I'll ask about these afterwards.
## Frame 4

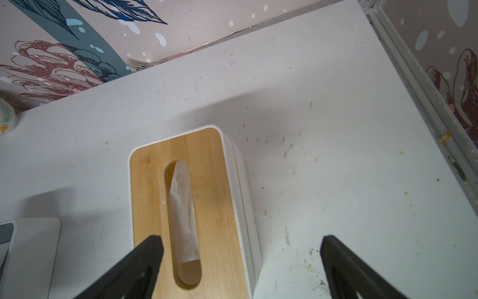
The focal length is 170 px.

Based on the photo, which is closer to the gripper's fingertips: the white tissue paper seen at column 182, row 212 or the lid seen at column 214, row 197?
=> lid
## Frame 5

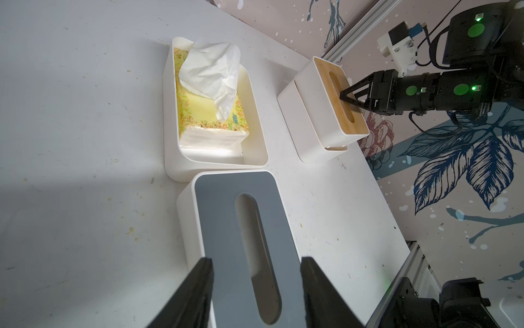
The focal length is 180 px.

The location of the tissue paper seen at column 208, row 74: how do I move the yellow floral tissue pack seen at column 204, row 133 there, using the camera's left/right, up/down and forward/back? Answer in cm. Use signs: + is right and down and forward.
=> [0.1, -7.6, 1.2]
